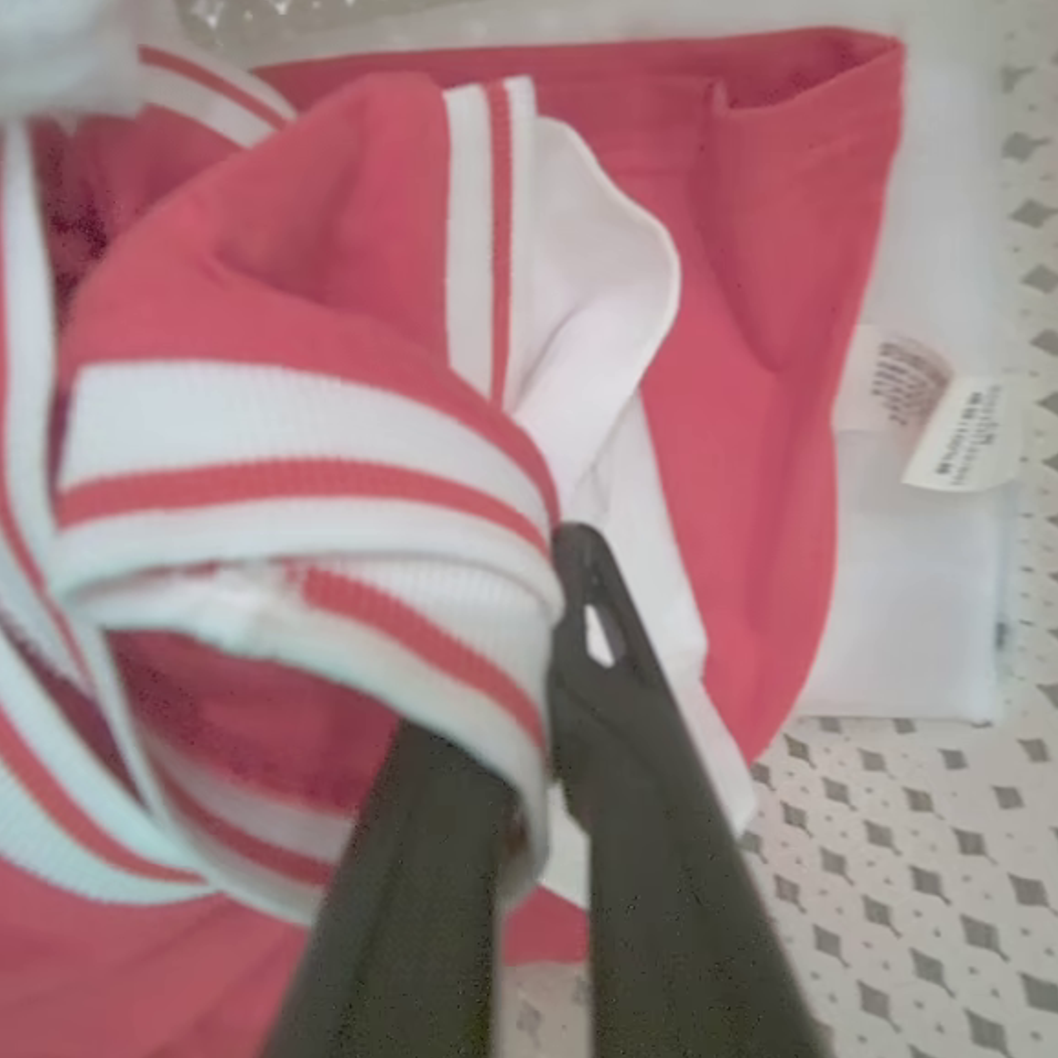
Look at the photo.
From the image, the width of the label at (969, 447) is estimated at 2.0 cm.
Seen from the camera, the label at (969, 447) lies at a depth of 18.6 cm.
